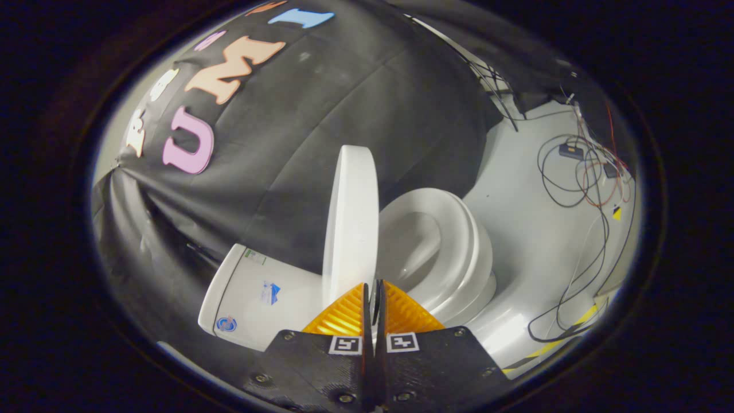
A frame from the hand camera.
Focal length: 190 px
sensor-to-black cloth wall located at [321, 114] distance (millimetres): 549
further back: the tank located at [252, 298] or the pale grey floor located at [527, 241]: pale grey floor
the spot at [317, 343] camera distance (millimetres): 62
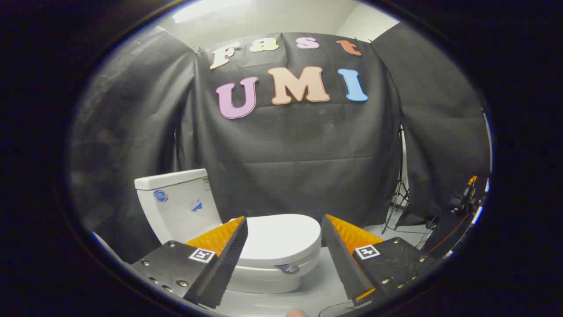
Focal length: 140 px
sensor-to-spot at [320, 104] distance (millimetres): 792
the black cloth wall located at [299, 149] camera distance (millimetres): 836
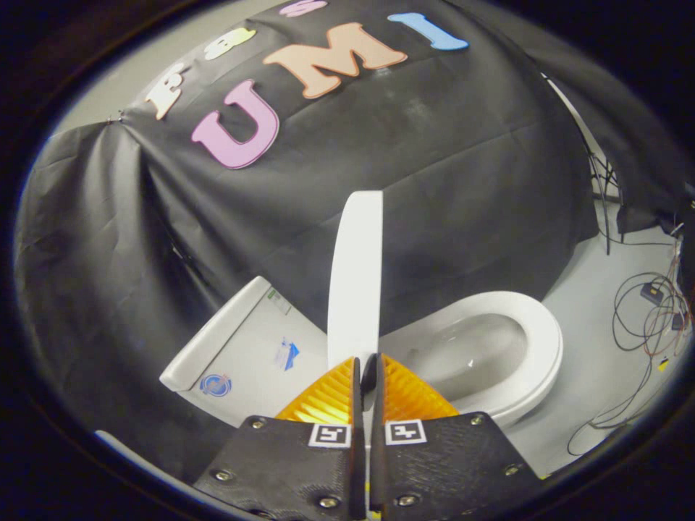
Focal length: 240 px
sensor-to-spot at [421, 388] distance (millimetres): 94
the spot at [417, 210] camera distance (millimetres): 663
